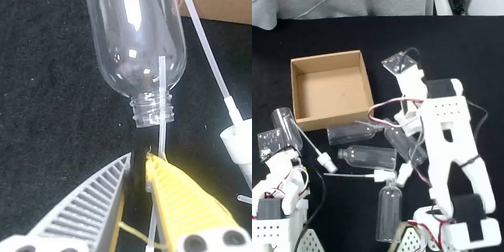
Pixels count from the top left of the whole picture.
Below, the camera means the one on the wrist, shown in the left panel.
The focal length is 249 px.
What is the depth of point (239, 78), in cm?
15.5
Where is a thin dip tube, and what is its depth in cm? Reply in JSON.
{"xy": [160, 80], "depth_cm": 11.4}
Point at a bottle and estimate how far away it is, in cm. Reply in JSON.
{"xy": [135, 46], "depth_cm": 10.4}
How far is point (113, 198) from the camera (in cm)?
10.0
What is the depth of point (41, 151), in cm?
13.9
